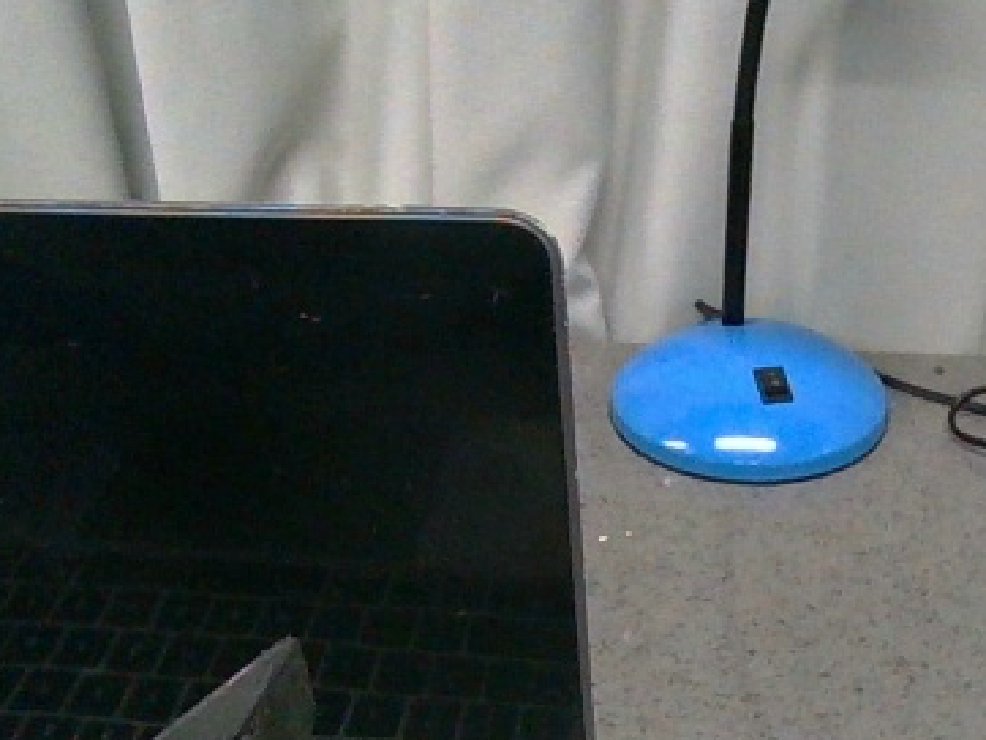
Along the approach vector, what's the offset from the TCP to the blue desk lamp seen at (750,395)? Tell me briefly.
=> About 0.400 meters.
Do I correct left or right to get aligned with the blue desk lamp seen at (750,395)? Tell me briefly.
=> Right, that's it.
